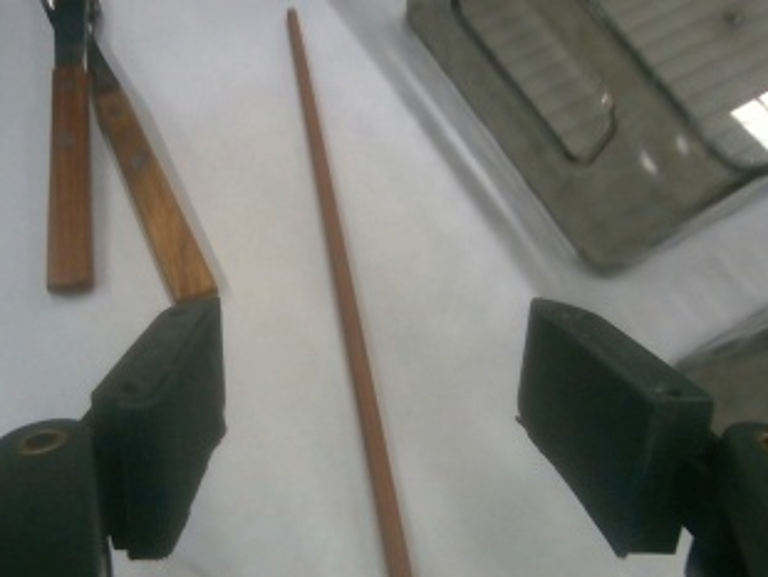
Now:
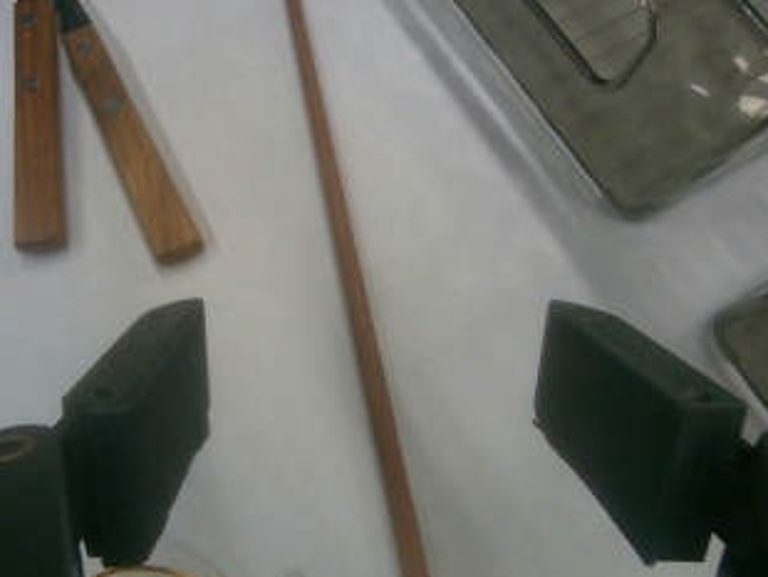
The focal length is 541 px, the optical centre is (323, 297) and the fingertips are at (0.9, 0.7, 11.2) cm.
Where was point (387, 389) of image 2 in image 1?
[381, 425]
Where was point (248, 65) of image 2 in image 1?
[261, 128]
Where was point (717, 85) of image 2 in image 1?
[667, 169]
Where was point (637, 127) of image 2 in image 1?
[604, 197]
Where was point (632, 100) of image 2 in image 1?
[600, 173]
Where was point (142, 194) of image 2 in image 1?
[164, 244]
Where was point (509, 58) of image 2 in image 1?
[495, 128]
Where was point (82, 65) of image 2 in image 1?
[112, 126]
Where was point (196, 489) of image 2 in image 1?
[207, 514]
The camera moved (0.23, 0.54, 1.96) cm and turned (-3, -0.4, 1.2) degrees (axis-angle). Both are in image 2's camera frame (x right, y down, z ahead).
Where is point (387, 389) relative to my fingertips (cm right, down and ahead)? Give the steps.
Match in image 1: (381, 425)
Lens distortion: small
With the camera's turn undone = (381, 425) rotated by (3, 0.4, -1.2) degrees = (387, 394)
Shift in y = 394 - 389 = 5 px, too small to triangulate
Depth by eye ≈ 16.8 cm
Right of the camera = (x - centre x) * depth / focal length = (387 - 323) * 16.8 / 541 = 2.0 cm
Down from the camera = (y - centre y) * depth / focal length = (389 - 297) * 16.8 / 541 = 2.9 cm
Offset = (right, down, depth) - fingertips = (2.0, 2.9, 16.8) - (0.9, 0.7, 11.2) = (1.1, 2.2, 5.6) cm
Between the fingers? no
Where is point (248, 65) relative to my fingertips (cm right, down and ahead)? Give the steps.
Match in image 1: (261, 128)
Lens distortion: small
With the camera's turn undone = (261, 128) rotated by (3, 0.4, -1.2) degrees = (260, 98)
Shift in y = 98 - 65 = 33 px
Pixels from centre = 98 - 297 = -199 px
Depth = (focal length * move down - pixels from centre * move ahead) / shift = (541 * 0.54 - (-199) * 1.96) / 33 = (292.14 - (-390.04)) / 33 = 682.18 / 33 = 20.7 cm
Right of the camera = (x - centre x) * depth / focal length = (248 - 323) * 20.7 / 541 = -2.9 cm
Down from the camera = (y - centre y) * depth / focal length = (65 - 297) * 20.7 / 541 = -8.9 cm
Offset = (right, down, depth) - fingertips = (-2.9, -8.9, 20.7) - (0.9, 0.7, 11.2) = (-3.8, -9.6, 9.5) cm
Between the fingers? no
